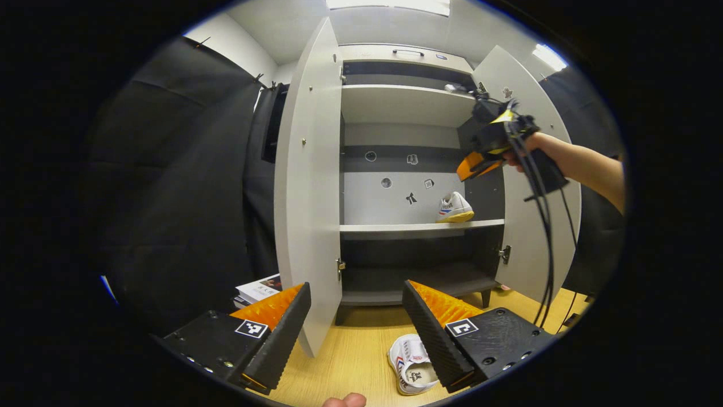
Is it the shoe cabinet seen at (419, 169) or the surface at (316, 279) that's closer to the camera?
surface at (316, 279)
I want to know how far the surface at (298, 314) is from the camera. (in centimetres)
10.3
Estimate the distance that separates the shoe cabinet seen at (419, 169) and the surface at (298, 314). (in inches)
27.4
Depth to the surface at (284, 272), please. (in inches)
6.4
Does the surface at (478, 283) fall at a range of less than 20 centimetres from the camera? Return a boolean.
false
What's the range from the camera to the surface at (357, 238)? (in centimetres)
66.8
